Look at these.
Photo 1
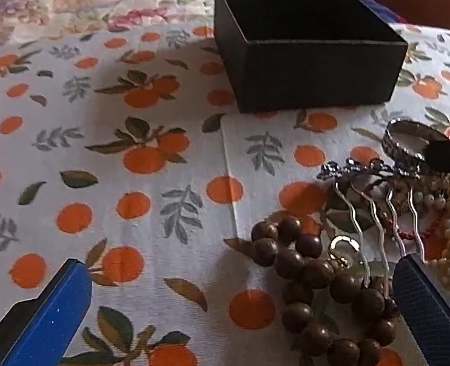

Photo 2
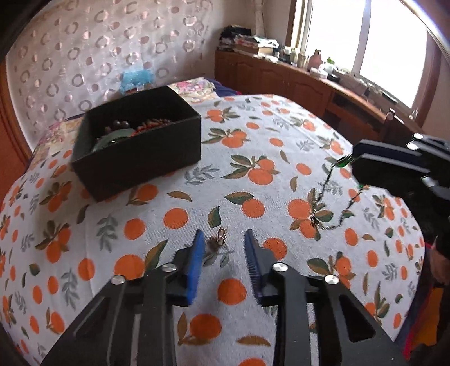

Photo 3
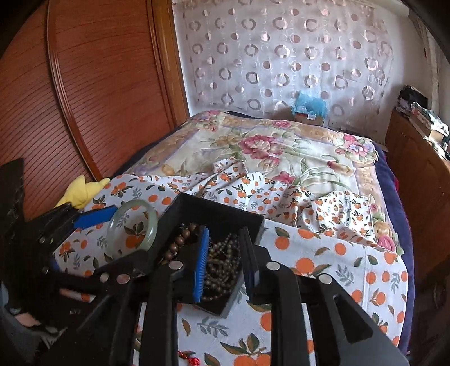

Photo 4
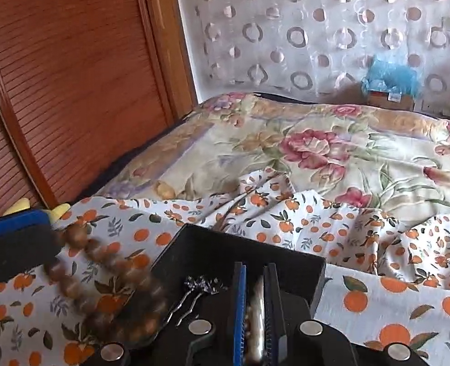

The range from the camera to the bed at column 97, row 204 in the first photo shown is 20 cm.
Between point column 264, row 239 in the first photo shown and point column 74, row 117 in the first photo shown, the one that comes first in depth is point column 264, row 239 in the first photo shown.
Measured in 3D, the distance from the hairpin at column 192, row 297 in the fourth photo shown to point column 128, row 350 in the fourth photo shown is 18 cm.
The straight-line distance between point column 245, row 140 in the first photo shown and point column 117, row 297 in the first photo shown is 13 cm.
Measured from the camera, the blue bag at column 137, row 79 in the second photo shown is 137 cm away.
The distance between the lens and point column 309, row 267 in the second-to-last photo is 20 cm.
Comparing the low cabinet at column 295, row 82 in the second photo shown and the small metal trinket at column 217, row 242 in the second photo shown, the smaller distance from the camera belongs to the small metal trinket.
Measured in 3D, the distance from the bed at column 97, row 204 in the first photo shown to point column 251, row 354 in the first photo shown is 12 cm.
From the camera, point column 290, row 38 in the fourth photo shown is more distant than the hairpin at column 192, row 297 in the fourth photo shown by 147 cm.
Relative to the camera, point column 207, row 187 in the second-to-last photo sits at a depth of 67 cm.
